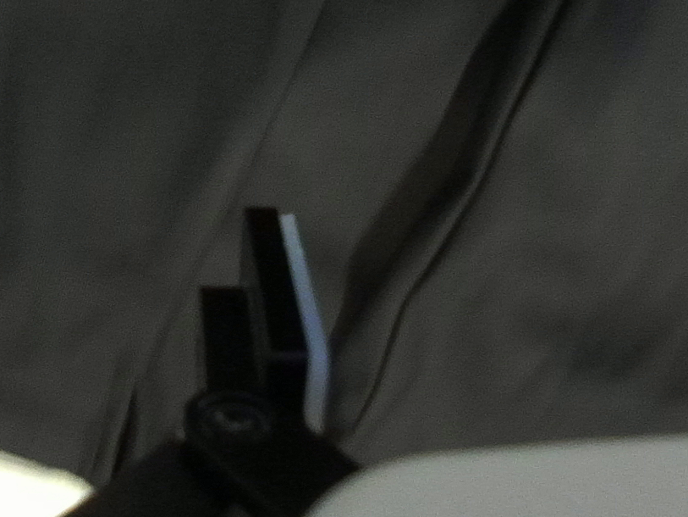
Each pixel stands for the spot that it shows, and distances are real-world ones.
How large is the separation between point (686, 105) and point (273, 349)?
15.2 centimetres

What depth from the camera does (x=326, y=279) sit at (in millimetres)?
254

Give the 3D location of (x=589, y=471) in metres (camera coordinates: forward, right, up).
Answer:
(0.085, 0.021, -0.018)

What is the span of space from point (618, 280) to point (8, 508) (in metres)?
0.212

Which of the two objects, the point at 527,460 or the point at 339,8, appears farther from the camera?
the point at 339,8

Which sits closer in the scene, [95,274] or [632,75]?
[632,75]

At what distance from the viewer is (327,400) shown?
27.6cm

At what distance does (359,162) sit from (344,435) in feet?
0.291

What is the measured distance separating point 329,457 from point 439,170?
0.144 meters

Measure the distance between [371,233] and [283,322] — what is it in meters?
0.130

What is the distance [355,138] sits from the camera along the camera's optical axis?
23.4cm

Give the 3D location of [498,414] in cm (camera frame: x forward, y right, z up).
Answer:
(27.5, 4.2, -4.4)

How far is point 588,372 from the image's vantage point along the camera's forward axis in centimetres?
26.6

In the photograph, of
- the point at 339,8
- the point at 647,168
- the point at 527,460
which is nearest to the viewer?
the point at 527,460

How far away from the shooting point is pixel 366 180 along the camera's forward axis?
9.43 inches

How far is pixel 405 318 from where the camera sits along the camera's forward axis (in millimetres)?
260

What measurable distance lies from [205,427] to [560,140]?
0.153 m

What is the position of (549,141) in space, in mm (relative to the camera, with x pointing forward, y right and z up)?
(234, 48, 28)

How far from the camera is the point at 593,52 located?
0.735 ft

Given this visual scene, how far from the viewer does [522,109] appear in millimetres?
231

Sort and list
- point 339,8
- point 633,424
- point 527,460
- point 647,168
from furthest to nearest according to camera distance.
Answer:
point 633,424, point 647,168, point 339,8, point 527,460

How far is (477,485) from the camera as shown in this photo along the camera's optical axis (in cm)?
8.2
